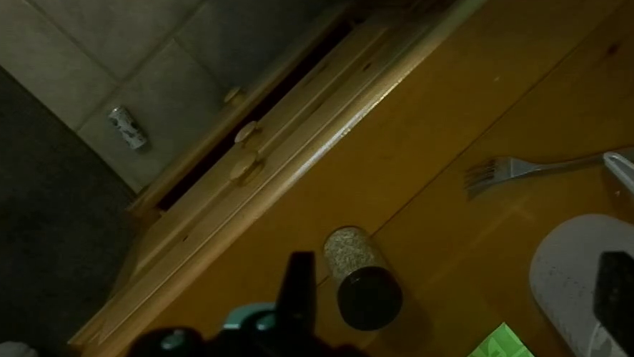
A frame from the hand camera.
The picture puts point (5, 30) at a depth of 42.6 inches.
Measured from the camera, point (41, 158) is 47.1 inches away.
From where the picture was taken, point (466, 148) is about 17.0 inches away.
